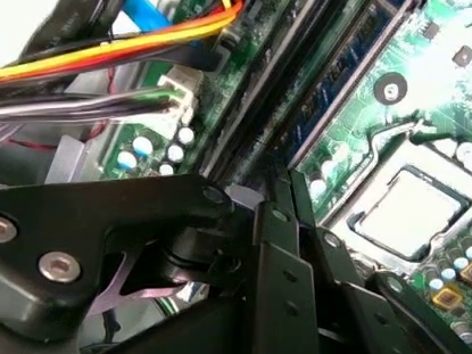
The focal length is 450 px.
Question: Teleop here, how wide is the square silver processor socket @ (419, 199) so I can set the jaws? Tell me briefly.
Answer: The square silver processor socket @ (419, 199) is approximately 55 millimetres in width.

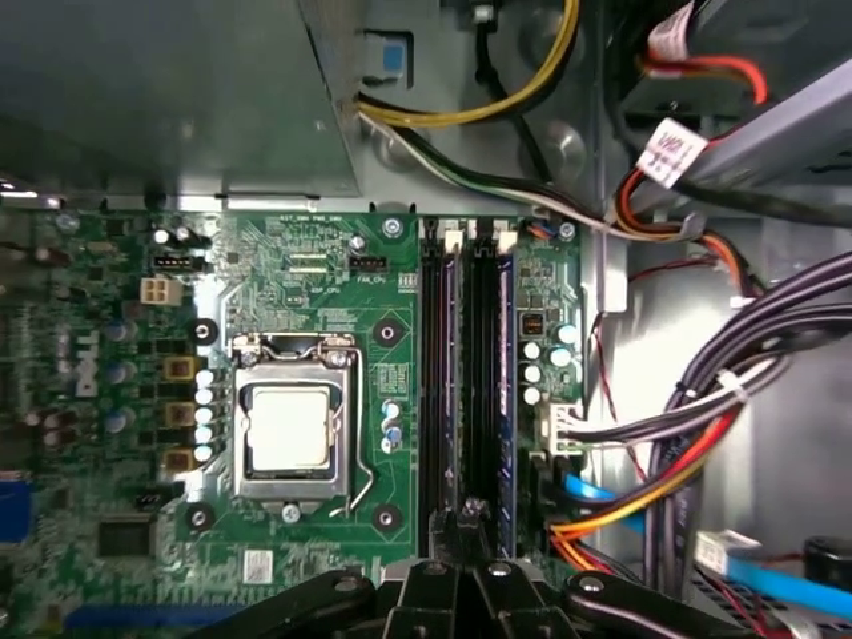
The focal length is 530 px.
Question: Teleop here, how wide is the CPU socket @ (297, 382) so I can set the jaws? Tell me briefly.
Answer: The CPU socket @ (297, 382) is approximately 49 millimetres in width.

